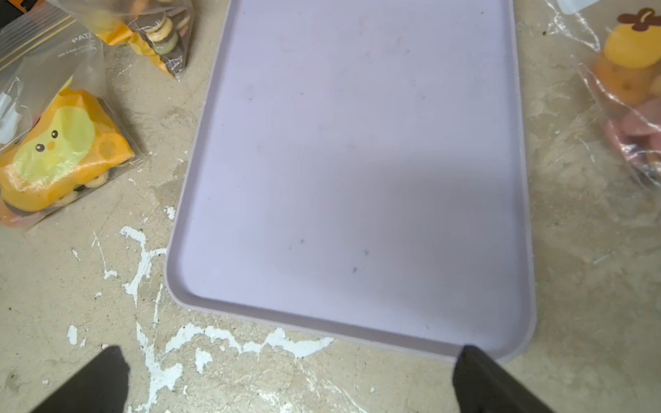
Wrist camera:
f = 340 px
In this photo, of pixel column 99, row 95 and pixel column 514, row 201, the more distant one is pixel column 99, row 95.
Pixel column 7, row 126 is at a depth of 0.356m.
In this image, the depth of pixel column 214, row 194 is roughly 0.300m.
In the real scene, pixel column 514, row 201 and pixel column 7, row 126 are separated by 0.535m, point to point.
Of pixel column 317, row 62 and pixel column 528, row 309, the camera is closer to pixel column 528, row 309.
Pixel column 545, row 370 sits 0.224m from the camera.
